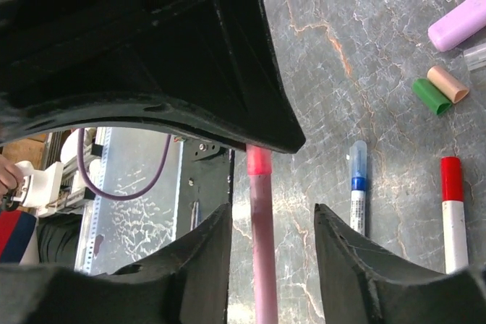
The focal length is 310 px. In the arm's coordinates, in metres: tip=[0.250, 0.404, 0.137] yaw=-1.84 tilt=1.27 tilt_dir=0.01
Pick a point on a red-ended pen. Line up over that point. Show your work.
Red-ended pen: pixel (258, 155)
Going straight down, the gripper lands at: (273, 209)
Gap right in the image ≈ -0.002 m
Gap up in the image ≈ 0.025 m
Image right, in the arm's axes = (cos(yaw), sin(yaw)) = (cos(-1.84), sin(-1.84)) = (-0.266, -0.964)
Image up, in the arm's axes = (-sin(yaw), cos(yaw)) = (0.964, -0.266)
Move = gap right × image right + gap up × image up = -0.002 × (-0.266, -0.964) + 0.025 × (0.964, -0.266) = (0.025, -0.005) m
New position = tip + move = (0.250, 0.404) + (0.025, -0.005) = (0.275, 0.399) m
Distance to move = √(0.025² + (-0.005)²) = 0.025 m
Lined up to begin with (within 0.02 m)? 0.025 ≥ 0.02, so no
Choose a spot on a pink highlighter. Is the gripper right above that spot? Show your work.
Pink highlighter: pixel (473, 14)
Going straight down, the gripper lands at: (273, 209)
Gap right in the image ≈ 0.086 m
Gap up in the image ≈ 0.136 m
Image right, in the arm's axes = (cos(yaw), sin(yaw)) = (cos(-1.84), sin(-1.84)) = (-0.266, -0.964)
Image up, in the arm's axes = (-sin(yaw), cos(yaw)) = (0.964, -0.266)
Move = gap right × image right + gap up × image up = 0.086 × (-0.266, -0.964) + 0.136 × (0.964, -0.266) = (0.108, -0.119) m
New position = tip + move = (0.250, 0.404) + (0.108, -0.119) = (0.358, 0.285) m
Distance to move = √(0.108² + (-0.119)²) = 0.161 m
Lined up (within 0.02 m)? 0.161 ≥ 0.02, so no
